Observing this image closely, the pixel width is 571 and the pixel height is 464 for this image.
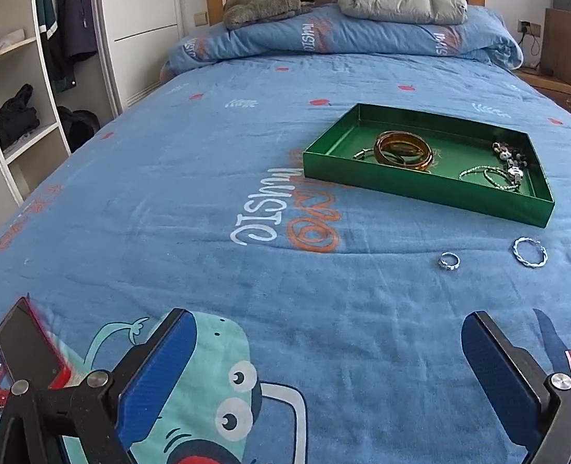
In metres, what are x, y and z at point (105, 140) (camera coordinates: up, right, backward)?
(0.219, -0.458, -0.687)

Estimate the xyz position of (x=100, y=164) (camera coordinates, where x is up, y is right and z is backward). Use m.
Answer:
(0.128, -0.376, -0.557)

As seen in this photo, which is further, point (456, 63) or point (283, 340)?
point (456, 63)

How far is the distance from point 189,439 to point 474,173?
428 mm

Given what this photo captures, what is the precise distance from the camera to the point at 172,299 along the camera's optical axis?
27.5 cm

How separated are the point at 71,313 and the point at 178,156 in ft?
1.03

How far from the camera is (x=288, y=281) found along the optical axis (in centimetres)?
27.3

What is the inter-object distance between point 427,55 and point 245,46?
76.1 centimetres

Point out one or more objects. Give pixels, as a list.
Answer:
- red-cased phone (29,350)

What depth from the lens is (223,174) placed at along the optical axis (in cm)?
43.1

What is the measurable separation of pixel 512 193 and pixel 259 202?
279mm

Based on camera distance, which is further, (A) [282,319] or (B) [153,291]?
(B) [153,291]

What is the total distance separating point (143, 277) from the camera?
0.30 meters

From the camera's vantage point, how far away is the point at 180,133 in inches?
23.46

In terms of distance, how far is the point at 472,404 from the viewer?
0.17 meters

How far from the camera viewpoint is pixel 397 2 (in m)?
0.97

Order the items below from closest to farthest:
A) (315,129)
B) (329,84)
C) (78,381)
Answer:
(78,381), (315,129), (329,84)

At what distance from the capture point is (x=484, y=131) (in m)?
0.42
